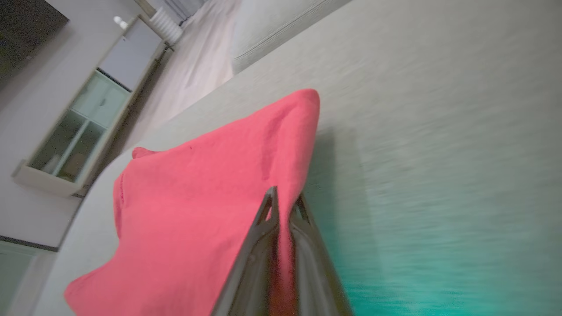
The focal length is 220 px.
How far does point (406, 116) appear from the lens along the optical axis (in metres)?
0.113

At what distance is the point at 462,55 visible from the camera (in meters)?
0.111

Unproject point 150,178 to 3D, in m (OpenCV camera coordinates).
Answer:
(-0.107, 0.003, 0.177)

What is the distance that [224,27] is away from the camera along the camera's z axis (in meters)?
1.798

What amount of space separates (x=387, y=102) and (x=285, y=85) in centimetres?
9.7

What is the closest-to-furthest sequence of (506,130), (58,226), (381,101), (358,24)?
(506,130)
(381,101)
(358,24)
(58,226)

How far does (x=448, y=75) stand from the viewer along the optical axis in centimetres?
11.0

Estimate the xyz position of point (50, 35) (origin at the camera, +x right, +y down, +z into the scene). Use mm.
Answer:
(-2019, -1229, 1750)

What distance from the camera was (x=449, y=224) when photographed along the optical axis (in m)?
0.084

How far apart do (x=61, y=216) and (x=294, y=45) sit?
2265 mm

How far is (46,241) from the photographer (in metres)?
1.514

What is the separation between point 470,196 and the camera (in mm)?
84

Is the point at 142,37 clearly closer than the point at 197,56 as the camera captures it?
No

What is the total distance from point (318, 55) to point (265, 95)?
0.057m

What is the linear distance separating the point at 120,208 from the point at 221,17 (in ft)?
7.971

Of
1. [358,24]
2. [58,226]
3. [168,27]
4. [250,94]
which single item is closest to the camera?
[358,24]

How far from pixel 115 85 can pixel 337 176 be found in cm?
248.5

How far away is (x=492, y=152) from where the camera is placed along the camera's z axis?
8.6cm

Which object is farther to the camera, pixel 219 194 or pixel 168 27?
pixel 168 27

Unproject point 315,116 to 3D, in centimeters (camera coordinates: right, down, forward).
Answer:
(1.7, -3.0, 11.0)

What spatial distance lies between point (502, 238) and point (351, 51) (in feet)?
0.494

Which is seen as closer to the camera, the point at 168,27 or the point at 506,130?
the point at 506,130

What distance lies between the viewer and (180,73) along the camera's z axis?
6.370ft
